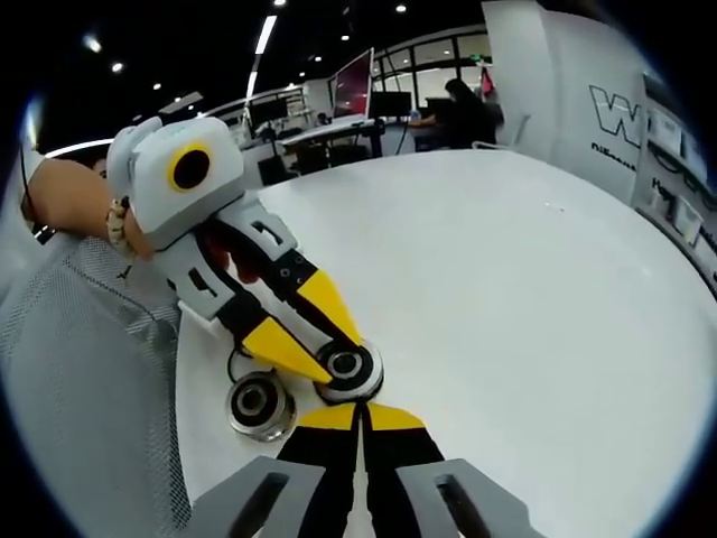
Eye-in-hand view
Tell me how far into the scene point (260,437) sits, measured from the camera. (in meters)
0.104 meters

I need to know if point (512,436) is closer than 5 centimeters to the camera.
No

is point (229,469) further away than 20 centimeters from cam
No

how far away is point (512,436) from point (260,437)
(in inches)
5.6 inches

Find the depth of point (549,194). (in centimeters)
35.9 centimeters

